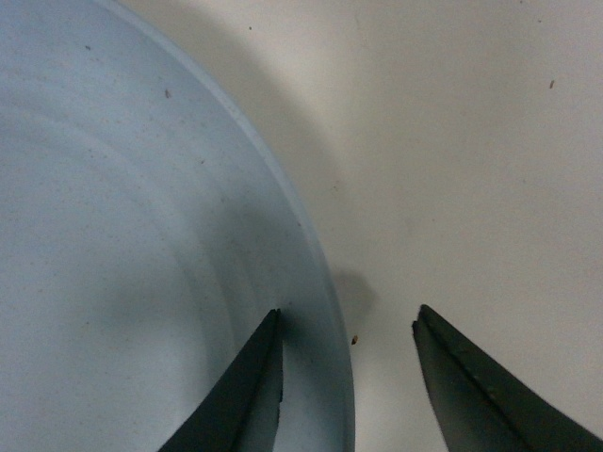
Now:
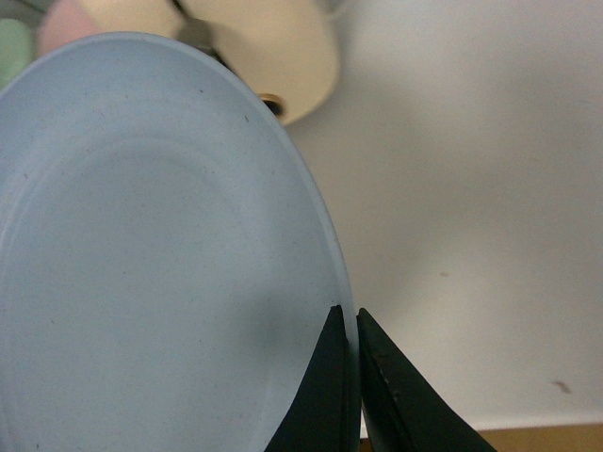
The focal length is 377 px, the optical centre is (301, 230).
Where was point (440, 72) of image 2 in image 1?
out of view
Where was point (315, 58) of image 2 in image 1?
out of view
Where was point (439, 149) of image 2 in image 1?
[340, 20]
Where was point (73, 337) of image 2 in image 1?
out of view
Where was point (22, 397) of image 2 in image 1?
out of view
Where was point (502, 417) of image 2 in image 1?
out of view
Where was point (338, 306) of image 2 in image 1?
on the gripper
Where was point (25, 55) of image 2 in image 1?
out of view
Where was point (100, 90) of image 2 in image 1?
out of view
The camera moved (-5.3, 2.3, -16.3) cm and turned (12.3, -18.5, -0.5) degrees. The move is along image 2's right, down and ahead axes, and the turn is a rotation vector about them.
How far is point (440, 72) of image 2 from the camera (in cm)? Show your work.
Same point in image 1: out of view, so can't triangulate
Estimated depth: about 28.2 cm
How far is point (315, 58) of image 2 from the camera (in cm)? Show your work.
Same point in image 1: out of view, so can't triangulate
Estimated depth: about 25.6 cm
